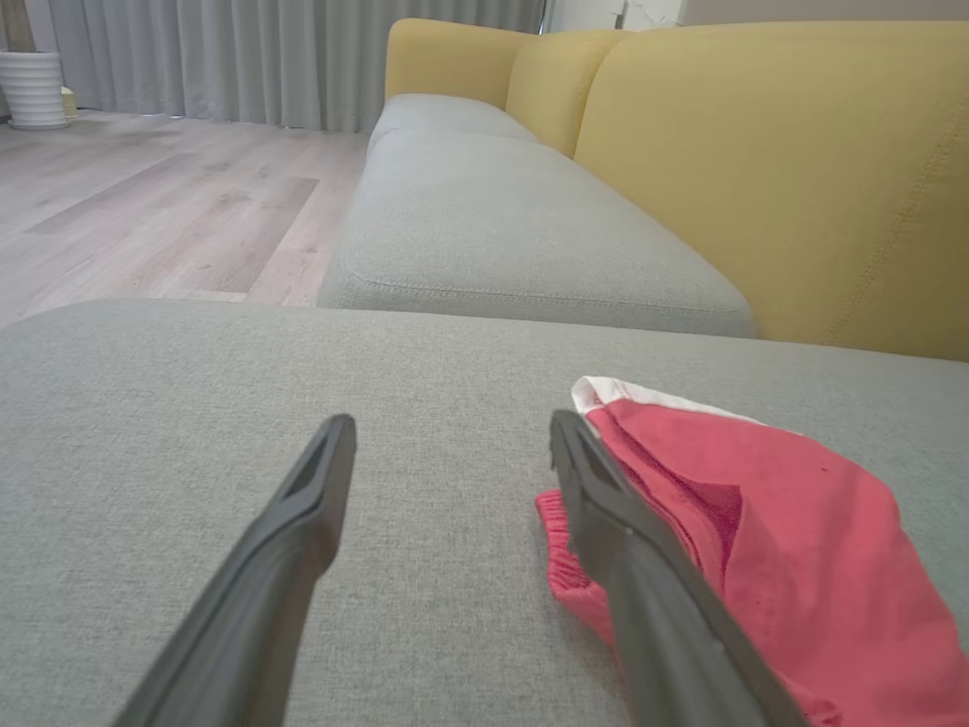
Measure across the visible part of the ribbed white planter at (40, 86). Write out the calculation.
True size: about 28.5 cm
Endpoints: (4, 92), (61, 84)
Size in the image = sqrt((61 - 4)^2 + (92 - 84)^2) = 58 px
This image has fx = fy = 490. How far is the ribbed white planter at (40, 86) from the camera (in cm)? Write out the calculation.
Depth = focal length * true size / size in the image = 490 * 28.5 / 58 = 240.8 cm
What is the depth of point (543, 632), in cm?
18.9
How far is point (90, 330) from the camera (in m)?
0.35
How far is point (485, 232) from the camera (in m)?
0.65
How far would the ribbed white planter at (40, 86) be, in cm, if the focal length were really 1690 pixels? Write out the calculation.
Depth = focal length * true size / size in the image = 1690 * 28.5 / 58 = 830.4 cm
